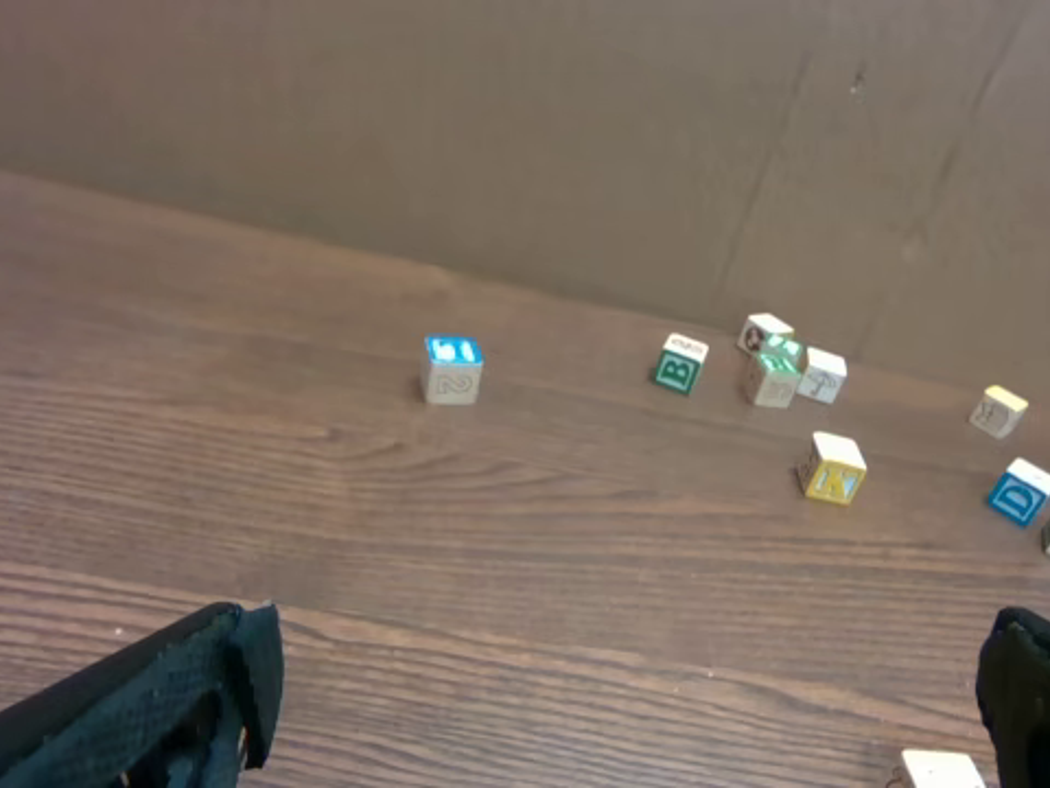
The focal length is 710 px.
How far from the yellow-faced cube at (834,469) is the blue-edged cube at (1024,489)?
14.8 centimeters.

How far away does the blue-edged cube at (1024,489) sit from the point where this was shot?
47.6 centimeters.

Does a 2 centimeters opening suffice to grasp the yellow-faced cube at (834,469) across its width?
No.

